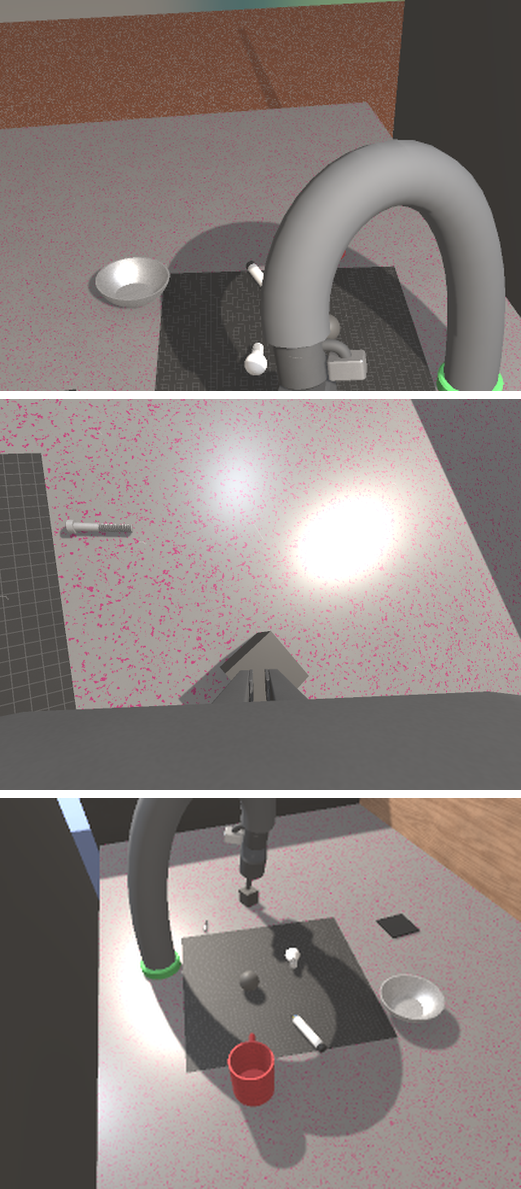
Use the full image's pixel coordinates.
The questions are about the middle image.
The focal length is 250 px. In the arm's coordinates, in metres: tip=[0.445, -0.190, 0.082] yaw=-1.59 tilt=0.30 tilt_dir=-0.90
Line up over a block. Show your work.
Block: pixel (263, 659)
Spot straight below the gripper: (253, 675)
Error right in the picture ≈ 0.006 m
Error up in the picture ≈ 0.010 m
Picture right, in the arm's axes = (cos(yaw), sin(yaw)) = (cos(-1.59), sin(-1.59)) = (-0.019, -1.000)
Picture up, in the arm's axes = (-sin(yaw), cos(yaw)) = (1.000, -0.019)
Move = error right * picture right + error up * picture up = 0.006 * (-0.019, -1.000) + 0.010 * (1.000, -0.019) = (0.010, -0.006) m
New position = tip + move = (0.445, -0.190) + (0.010, -0.006) = (0.455, -0.196) m
Length of the move = sqrt(0.010^2 + (-0.006)^2) = 0.012 m
Lined up before the move (within 0.02 m)? 0.012 < 0.02, so yes
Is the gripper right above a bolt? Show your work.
Bolt: pixel (96, 527)
Spot straight below the gripper: (253, 675)
Error right in the picture ≈ -0.104 m
Error up in the picture ≈ 0.105 m
Picture right, in the arm's axes = (cos(yaw), sin(yaw)) = (cos(-1.59), sin(-1.59)) = (-0.019, -1.000)
Picture up, in the arm's axes = (-sin(yaw), cos(yaw)) = (1.000, -0.019)
Move = error right * picture right + error up * picture up = -0.104 * (-0.019, -1.000) + 0.105 * (1.000, -0.019) = (0.107, 0.102) m
New position = tip + move = (0.445, -0.190) + (0.107, 0.102) = (0.552, -0.088) m
Length of the move = sqrt(0.107^2 + 0.102^2) = 0.148 m
Lined up (within 0.02 m)? 0.148 >= 0.02, so no
